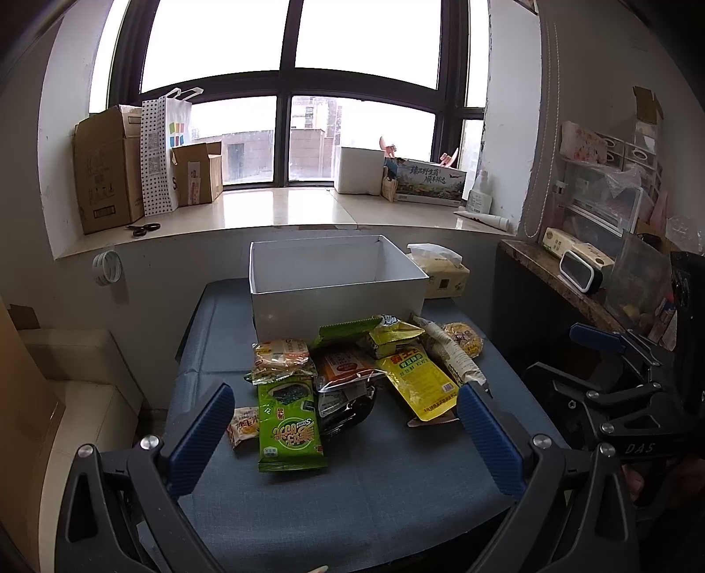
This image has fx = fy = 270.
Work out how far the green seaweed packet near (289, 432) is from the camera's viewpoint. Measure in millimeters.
290
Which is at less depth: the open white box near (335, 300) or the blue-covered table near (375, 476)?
blue-covered table
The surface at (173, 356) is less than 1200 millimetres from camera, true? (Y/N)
Y
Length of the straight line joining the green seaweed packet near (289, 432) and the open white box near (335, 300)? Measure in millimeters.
205
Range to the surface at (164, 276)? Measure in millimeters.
574
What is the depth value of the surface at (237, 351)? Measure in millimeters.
431
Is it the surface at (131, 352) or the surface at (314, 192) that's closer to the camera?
surface at (131, 352)
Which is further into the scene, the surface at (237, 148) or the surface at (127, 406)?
surface at (237, 148)
